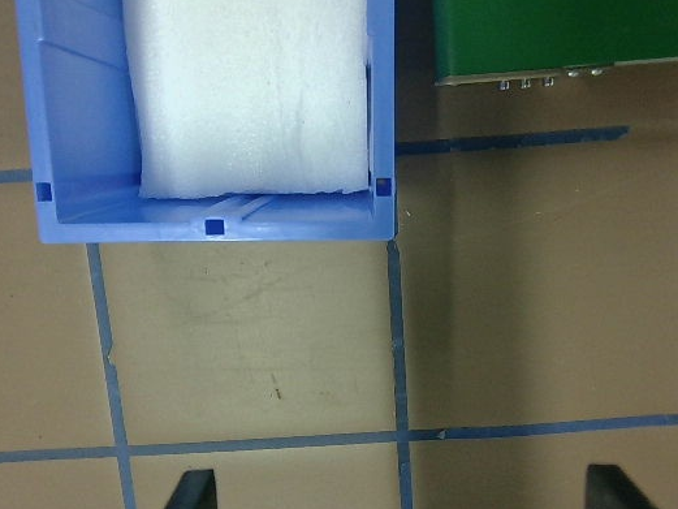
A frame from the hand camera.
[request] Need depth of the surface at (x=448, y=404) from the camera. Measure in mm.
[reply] That's 502 mm.
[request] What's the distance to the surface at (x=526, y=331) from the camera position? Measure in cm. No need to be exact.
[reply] It's roughly 49 cm from the lens.
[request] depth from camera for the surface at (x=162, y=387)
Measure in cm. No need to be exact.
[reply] Approximately 51 cm.
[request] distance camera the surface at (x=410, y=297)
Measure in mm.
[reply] Somewhere near 488 mm.
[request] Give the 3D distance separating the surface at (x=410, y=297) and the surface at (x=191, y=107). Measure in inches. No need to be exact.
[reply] About 9 in.
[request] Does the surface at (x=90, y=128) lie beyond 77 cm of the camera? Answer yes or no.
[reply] No.
